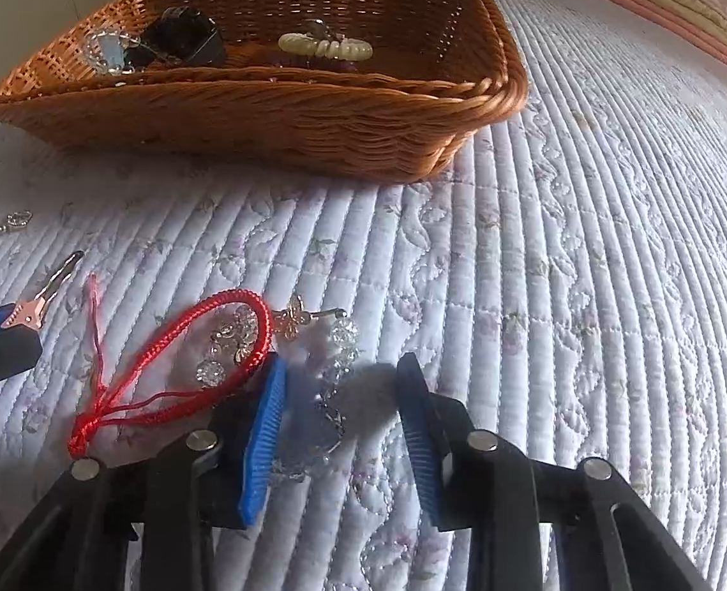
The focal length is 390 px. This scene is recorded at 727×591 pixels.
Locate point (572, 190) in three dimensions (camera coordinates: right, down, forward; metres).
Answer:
(0.108, -0.052, 0.177)

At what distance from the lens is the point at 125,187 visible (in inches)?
6.52

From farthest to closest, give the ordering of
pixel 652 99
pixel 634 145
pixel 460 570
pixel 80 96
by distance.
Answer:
pixel 652 99 → pixel 634 145 → pixel 80 96 → pixel 460 570

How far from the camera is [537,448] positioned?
111 millimetres

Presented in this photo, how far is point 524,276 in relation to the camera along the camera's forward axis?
0.15 metres

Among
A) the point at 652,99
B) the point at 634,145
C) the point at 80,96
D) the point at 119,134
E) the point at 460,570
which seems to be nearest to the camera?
the point at 460,570

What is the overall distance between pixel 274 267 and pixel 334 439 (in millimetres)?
66

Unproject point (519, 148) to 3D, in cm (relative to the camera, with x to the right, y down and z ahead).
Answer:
(8.6, -7.9, 19.2)

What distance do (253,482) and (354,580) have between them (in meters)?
0.05

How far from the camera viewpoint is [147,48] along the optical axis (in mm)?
168

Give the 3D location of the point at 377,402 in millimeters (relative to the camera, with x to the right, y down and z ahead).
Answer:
(4, 33, 118)

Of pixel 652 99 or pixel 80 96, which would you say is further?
pixel 652 99

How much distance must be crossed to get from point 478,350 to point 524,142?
0.434ft

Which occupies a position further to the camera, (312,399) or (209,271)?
(209,271)

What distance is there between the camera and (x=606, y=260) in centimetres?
15.4

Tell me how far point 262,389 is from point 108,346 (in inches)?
2.76

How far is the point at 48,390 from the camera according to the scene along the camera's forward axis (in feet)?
0.36

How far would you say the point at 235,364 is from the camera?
121 mm

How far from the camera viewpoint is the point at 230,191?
164mm

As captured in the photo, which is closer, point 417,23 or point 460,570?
point 460,570

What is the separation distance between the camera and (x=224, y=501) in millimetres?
64

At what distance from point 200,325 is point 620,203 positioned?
209mm

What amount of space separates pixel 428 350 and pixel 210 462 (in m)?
0.08
